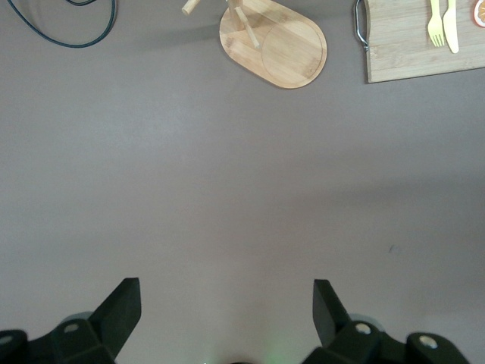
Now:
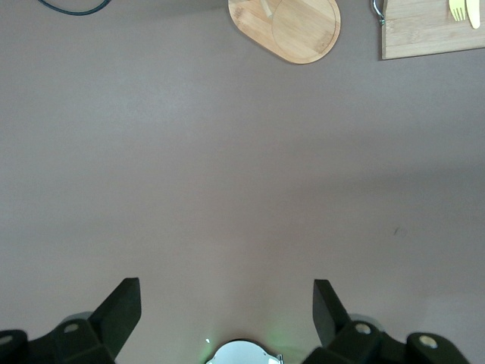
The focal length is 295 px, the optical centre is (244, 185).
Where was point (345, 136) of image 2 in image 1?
[336, 157]
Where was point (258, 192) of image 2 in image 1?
[252, 213]
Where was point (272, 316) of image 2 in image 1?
[270, 338]
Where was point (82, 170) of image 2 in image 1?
[79, 194]
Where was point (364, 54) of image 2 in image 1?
[351, 78]
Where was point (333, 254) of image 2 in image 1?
[329, 273]
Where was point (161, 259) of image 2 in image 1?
[157, 282]
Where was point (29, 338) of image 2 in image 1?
on the gripper
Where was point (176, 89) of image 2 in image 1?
[170, 114]
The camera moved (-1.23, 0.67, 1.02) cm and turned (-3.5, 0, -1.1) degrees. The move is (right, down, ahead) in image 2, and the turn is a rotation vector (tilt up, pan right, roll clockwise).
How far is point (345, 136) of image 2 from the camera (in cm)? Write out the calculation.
Match in image 1: (336, 157)
Lens distortion: small
Corrected for the turn = (336, 157) rotated by (3.5, 0, 1.1) degrees = (337, 140)
Disparity in x = 337 - 345 = -8 px, too small to triangulate
Depth: about 60.2 cm
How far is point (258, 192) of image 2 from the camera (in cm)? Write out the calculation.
Match in image 1: (252, 213)
Lens distortion: small
Corrected for the turn = (252, 213) rotated by (3.5, 0, 1.1) degrees = (252, 195)
Disparity in x = 252 - 258 = -6 px, too small to triangulate
Depth: about 63.5 cm
